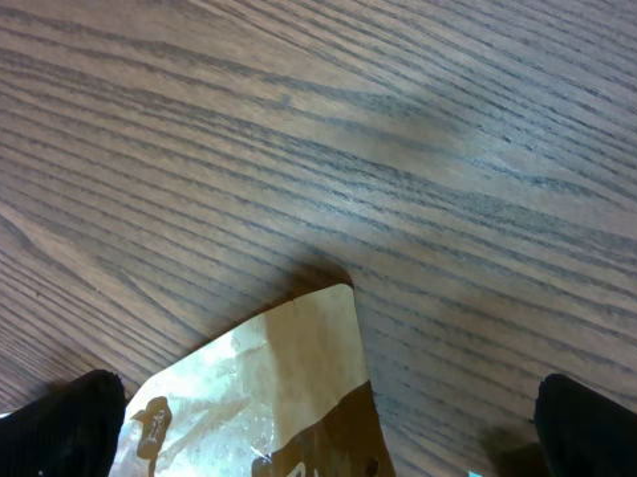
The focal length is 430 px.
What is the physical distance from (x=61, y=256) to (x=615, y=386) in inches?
9.55

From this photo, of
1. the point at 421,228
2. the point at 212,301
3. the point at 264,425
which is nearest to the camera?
the point at 264,425

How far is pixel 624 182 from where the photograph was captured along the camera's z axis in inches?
5.89

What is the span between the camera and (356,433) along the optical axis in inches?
6.54

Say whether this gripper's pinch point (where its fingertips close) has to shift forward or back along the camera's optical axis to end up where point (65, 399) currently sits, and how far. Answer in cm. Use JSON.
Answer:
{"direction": "back", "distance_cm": 1.7}

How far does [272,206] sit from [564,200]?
0.11m

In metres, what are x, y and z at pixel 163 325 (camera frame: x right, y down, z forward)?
(-0.070, 0.040, 0.198)

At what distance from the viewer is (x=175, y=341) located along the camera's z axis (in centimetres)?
19.8

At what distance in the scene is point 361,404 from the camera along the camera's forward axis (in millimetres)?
173

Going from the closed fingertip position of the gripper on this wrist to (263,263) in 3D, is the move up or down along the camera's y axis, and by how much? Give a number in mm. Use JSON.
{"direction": "up", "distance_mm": 24}

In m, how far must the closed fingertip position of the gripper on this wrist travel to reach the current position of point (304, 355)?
0.06

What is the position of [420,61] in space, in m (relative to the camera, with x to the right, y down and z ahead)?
(0.038, -0.066, 0.159)

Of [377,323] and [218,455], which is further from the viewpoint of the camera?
[377,323]

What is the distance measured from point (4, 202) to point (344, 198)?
6.44 inches

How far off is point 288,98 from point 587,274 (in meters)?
0.13

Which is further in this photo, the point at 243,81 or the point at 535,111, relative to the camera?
the point at 243,81

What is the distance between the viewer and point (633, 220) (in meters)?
0.15

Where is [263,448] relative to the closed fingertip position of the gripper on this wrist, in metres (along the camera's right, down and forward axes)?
(-0.021, 0.034, 0.046)

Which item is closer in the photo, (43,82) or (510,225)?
(510,225)

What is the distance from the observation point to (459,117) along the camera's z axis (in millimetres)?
159

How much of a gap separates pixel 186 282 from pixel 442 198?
115 mm

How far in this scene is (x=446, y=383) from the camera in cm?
17.3

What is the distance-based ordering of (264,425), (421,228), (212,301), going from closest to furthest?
(264,425) < (421,228) < (212,301)

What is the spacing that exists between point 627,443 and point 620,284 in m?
0.11

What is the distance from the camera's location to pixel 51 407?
0.245ft

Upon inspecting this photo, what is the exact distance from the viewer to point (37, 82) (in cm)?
19.5

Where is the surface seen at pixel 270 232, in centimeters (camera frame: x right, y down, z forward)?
(-2.0, -0.3, 18.1)
